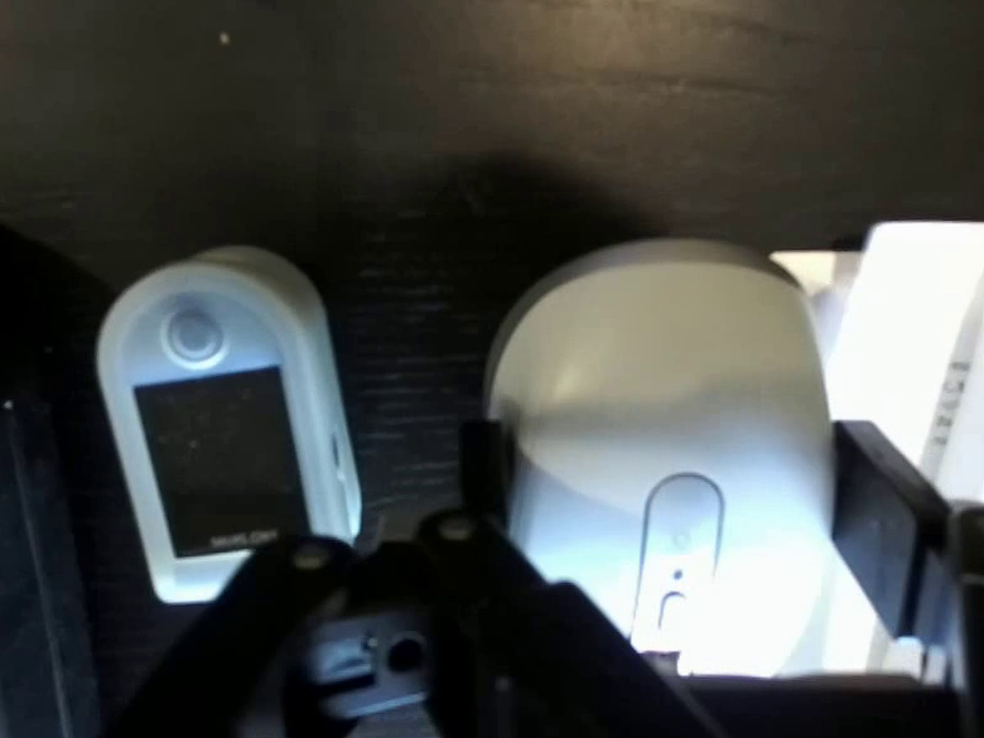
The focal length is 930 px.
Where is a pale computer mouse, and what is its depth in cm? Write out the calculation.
Position in the image: (657, 404)
Edges: (660, 240), (660, 654)
Size in the image = 654 − 240 = 414 px
True size ≈ 7.4 cm
Depth = focal length × true size / size in the image = 930 × 7.4 / 414 = 16.6 cm
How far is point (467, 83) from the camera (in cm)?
17.5
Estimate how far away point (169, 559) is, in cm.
16.3
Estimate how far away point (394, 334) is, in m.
0.19
